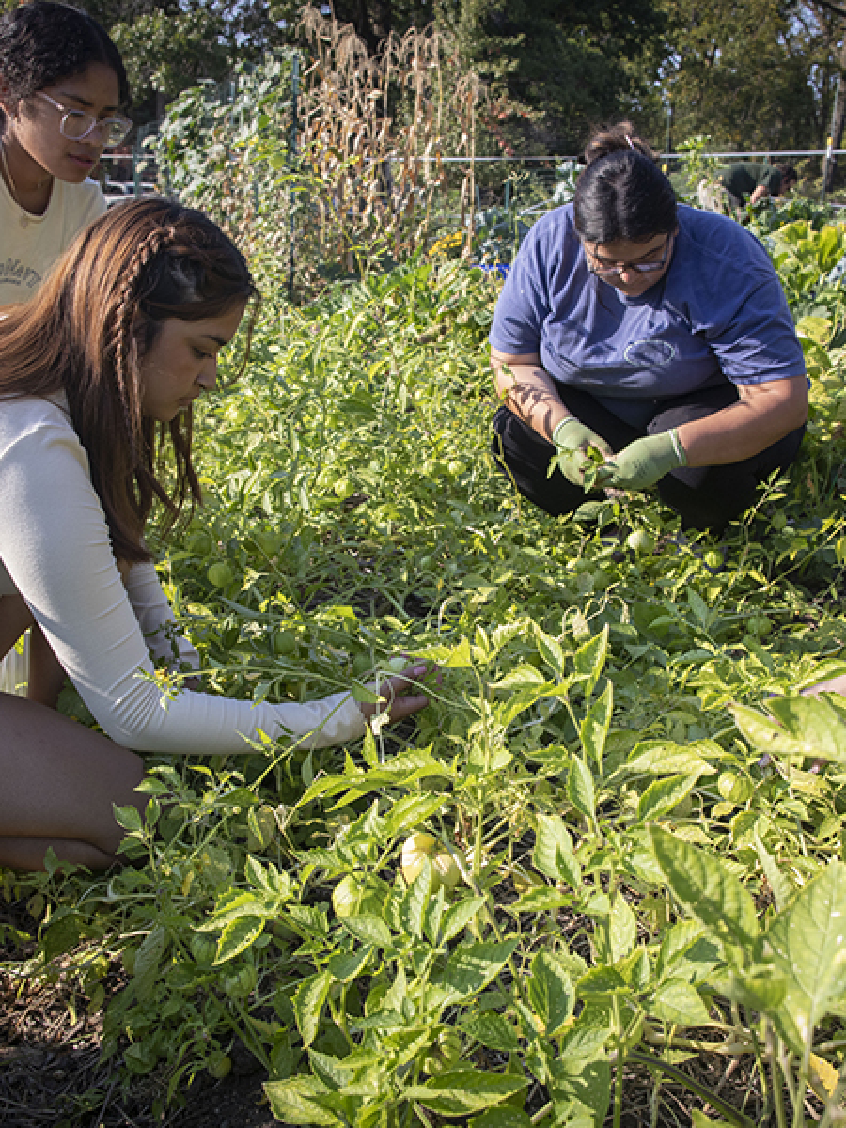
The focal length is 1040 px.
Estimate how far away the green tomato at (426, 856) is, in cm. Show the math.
Edges: (400, 860), (460, 860)
True size ≈ 7.3 cm
Size in the image = 460 − 400 = 60 px
Depth = focal length × true size / size in the image = 1040 × 7.3 / 60 = 126.5 cm
